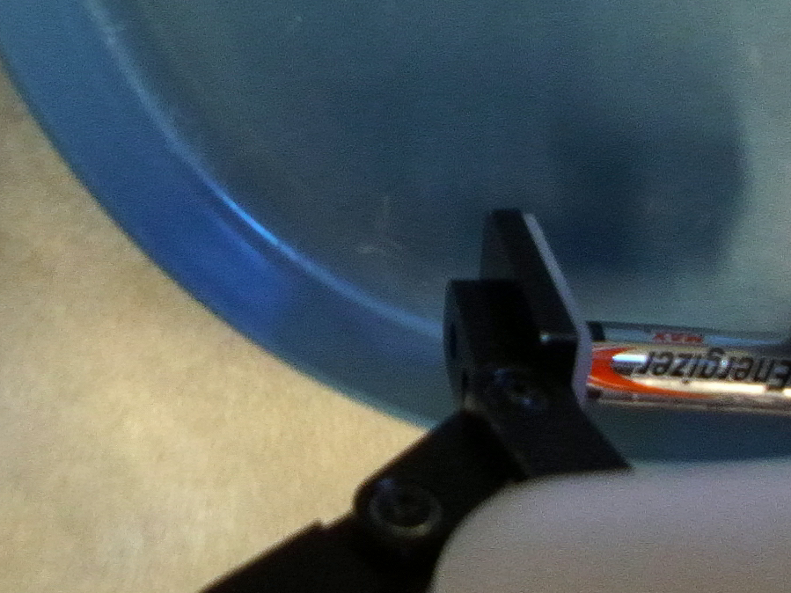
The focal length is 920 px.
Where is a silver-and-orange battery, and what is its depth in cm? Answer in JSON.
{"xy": [662, 367], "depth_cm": 15.5}
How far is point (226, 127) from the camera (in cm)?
17.5
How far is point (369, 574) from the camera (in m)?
0.098
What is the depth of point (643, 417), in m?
0.173
